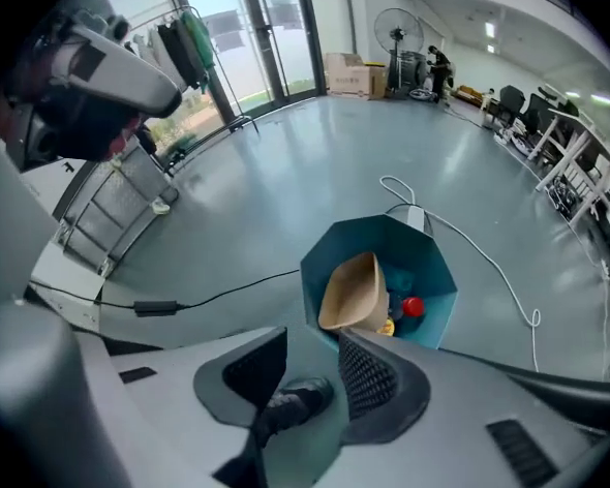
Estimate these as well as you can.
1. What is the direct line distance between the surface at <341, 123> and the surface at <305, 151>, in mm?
589 millimeters
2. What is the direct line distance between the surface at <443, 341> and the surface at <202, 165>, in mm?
2020 millimeters
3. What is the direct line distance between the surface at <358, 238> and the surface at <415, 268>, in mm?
124 millimeters
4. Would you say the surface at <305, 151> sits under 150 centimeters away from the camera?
yes
